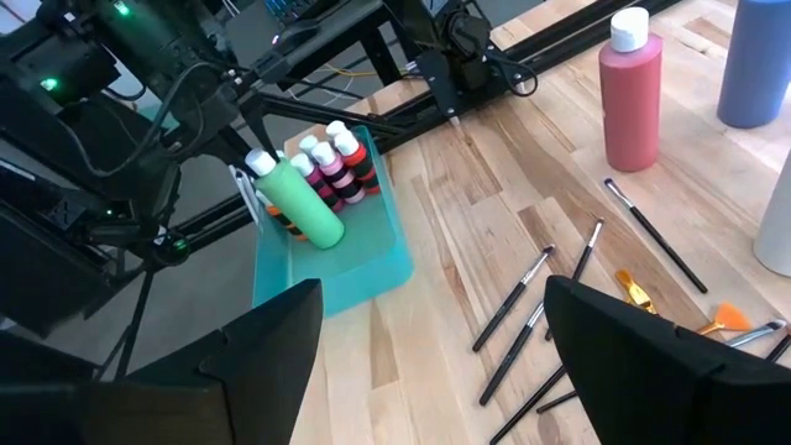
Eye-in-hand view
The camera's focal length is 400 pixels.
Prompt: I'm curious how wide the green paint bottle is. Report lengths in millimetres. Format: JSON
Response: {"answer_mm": 45}

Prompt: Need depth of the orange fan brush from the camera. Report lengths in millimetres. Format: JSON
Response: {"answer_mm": 313}

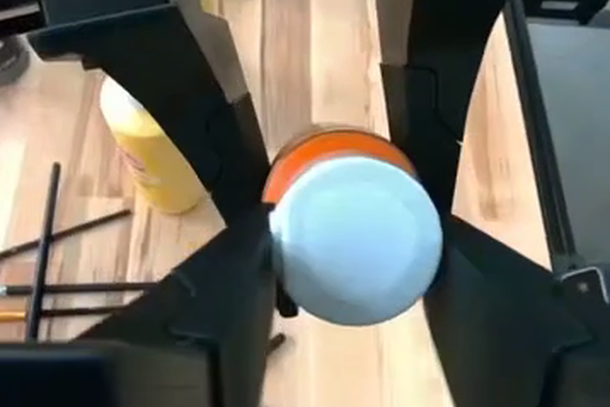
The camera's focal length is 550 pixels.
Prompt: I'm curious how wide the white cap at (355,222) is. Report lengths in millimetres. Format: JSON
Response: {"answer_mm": 27}

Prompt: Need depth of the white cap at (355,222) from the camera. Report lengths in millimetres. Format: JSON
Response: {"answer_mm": 89}

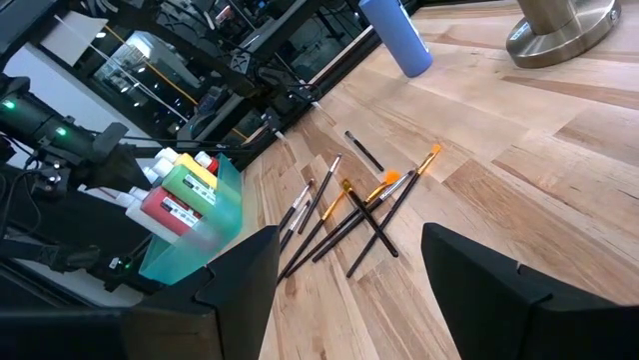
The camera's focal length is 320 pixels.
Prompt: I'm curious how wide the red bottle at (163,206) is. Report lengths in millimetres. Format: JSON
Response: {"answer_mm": 46}

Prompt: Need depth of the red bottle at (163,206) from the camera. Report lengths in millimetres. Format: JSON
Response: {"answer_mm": 504}

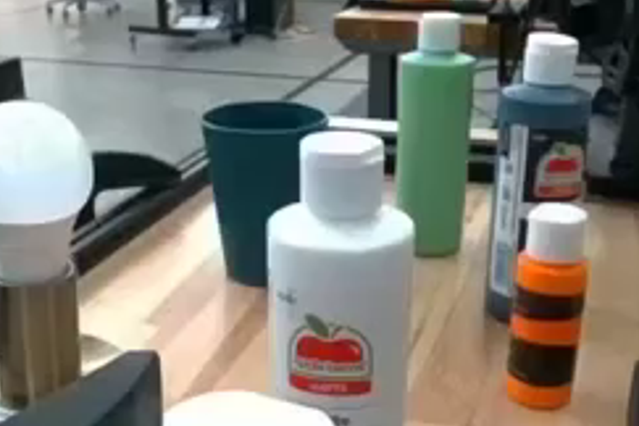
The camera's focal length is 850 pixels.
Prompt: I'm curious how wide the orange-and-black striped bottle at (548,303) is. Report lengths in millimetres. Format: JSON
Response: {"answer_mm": 29}

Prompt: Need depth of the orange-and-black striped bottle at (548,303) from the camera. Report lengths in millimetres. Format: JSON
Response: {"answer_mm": 364}

